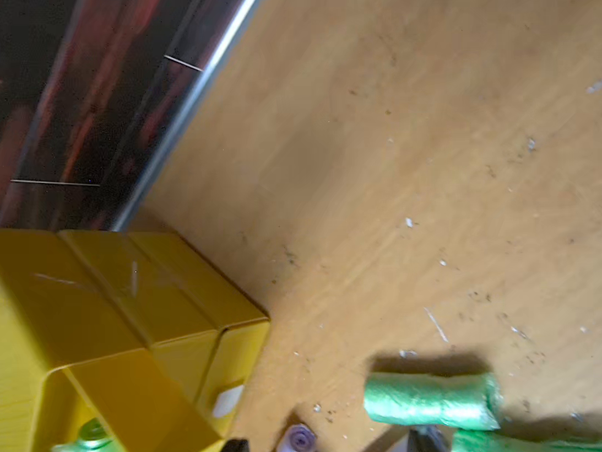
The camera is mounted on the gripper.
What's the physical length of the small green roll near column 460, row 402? 4.3 in.
